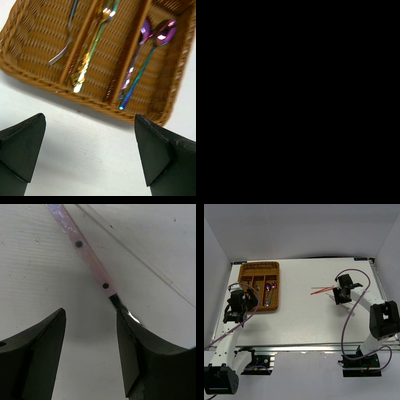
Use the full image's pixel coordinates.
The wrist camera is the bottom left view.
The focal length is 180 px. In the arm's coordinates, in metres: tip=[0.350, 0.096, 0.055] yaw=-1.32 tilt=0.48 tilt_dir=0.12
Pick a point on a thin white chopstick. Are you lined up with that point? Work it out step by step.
Thin white chopstick: at (134, 248)
Spot straight below the gripper: (89, 292)
Error right in the picture: about 0.044 m
Error up in the picture: about 0.044 m
Picture right, in the arm's axes = (cos(yaw), sin(yaw)) = (cos(-1.32), sin(-1.32)) = (0.248, -0.969)
Picture up, in the arm's axes = (-sin(yaw), cos(yaw)) = (0.969, 0.248)
Move = error right * picture right + error up * picture up = 0.044 * (0.248, -0.969) + 0.044 * (0.969, 0.248) = (0.054, -0.032) m
New position = tip + move = (0.350, 0.096) + (0.054, -0.032) = (0.404, 0.064) m
Length of the move = sqrt(0.054^2 + (-0.032)^2) = 0.063 m
Lined up (within 0.02 m)? 0.063 >= 0.02, so no
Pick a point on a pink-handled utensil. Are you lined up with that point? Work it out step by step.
Pink-handled utensil: at (77, 242)
Spot straight below the gripper: (89, 292)
Error right in the picture: about -0.010 m
Error up in the picture: about 0.051 m
Picture right, in the arm's axes = (cos(yaw), sin(yaw)) = (cos(-1.32), sin(-1.32)) = (0.248, -0.969)
Picture up, in the arm's axes = (-sin(yaw), cos(yaw)) = (0.969, 0.248)
Move = error right * picture right + error up * picture up = -0.010 * (0.248, -0.969) + 0.051 * (0.969, 0.248) = (0.047, 0.022) m
New position = tip + move = (0.350, 0.096) + (0.047, 0.022) = (0.397, 0.118) m
Length of the move = sqrt(0.047^2 + 0.022^2) = 0.052 m
Lined up (within 0.02 m)? 0.052 >= 0.02, so no
